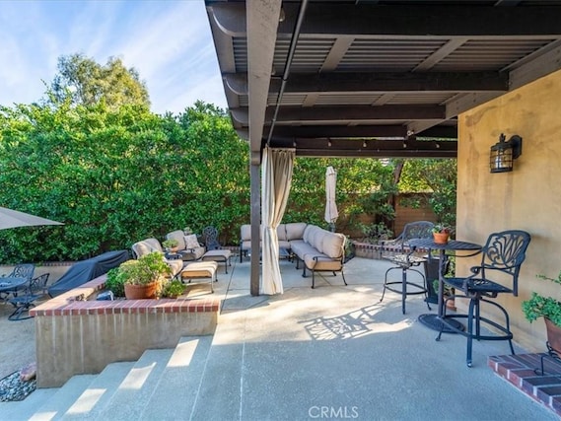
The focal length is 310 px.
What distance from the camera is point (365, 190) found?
8.69m

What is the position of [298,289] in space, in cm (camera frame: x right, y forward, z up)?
(28, 505, -128)

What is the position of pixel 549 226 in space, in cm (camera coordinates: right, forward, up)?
(230, 276, -14)

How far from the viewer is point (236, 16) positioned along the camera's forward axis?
165cm

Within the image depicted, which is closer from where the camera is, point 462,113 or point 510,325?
point 510,325

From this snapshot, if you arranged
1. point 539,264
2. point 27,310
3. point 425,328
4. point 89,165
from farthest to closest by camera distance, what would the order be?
point 89,165
point 27,310
point 425,328
point 539,264

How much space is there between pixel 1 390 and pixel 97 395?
5.75ft

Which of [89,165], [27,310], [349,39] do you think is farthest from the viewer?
[89,165]

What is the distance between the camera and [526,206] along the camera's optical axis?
300 cm

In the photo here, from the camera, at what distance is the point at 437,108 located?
4217 millimetres

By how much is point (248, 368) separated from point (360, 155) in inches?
172

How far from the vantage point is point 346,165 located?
28.1 feet

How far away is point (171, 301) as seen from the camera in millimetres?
3501

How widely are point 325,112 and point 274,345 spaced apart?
2.81 meters

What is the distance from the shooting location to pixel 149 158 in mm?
7359

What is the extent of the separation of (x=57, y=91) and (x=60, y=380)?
1584 centimetres

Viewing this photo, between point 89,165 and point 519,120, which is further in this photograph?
point 89,165

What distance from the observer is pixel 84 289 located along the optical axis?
4.00 meters

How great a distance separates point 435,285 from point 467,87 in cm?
241

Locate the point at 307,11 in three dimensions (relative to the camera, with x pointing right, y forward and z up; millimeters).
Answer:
(171, 2025, 1291)

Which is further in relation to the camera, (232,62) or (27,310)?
(27,310)

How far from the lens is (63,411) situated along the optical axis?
272cm

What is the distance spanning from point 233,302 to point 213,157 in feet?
14.4
